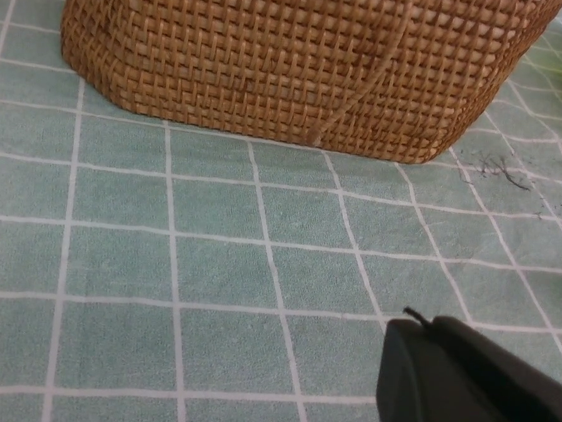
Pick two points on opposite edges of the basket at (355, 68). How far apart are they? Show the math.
Actual size ≈ 23.8 cm
Edge pixels: (77, 72), (510, 72)
Apparent size = 510 − 77 = 433 px
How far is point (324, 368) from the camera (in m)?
0.23
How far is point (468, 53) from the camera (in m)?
0.28
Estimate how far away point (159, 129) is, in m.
0.32
